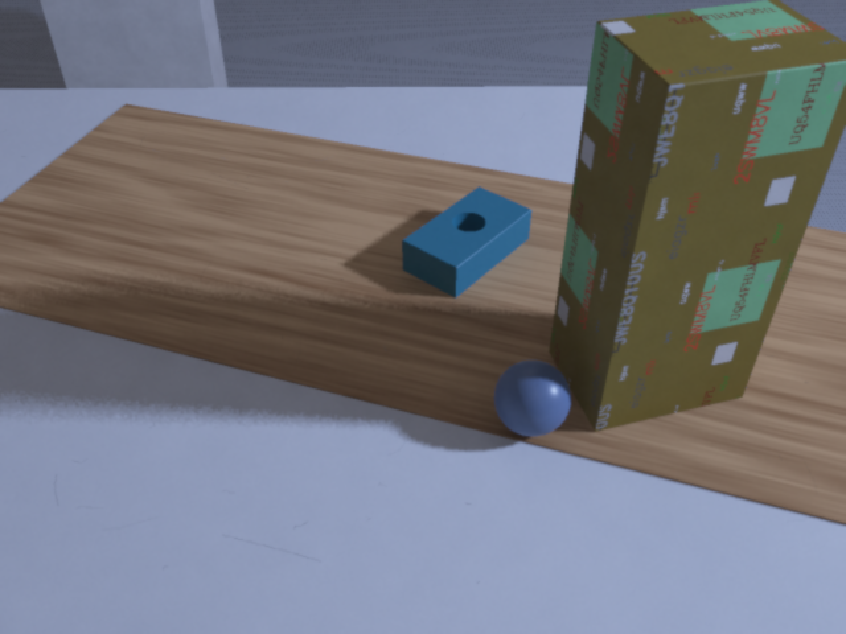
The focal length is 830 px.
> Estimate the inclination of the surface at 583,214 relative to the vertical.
approximately 0 deg
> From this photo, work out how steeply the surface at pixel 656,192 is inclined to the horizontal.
approximately 90 deg
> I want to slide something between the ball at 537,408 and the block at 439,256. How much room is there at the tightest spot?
approximately 9.0 centimetres
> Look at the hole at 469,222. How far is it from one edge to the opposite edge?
approximately 2.2 centimetres
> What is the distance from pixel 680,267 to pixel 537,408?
approximately 9.8 centimetres
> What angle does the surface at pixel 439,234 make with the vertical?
approximately 90 deg
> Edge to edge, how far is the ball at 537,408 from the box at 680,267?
approximately 1.2 centimetres
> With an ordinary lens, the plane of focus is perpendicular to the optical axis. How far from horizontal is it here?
approximately 48 deg
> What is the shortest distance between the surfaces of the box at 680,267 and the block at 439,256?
approximately 7.2 centimetres
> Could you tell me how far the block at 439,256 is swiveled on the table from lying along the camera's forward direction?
approximately 40 deg
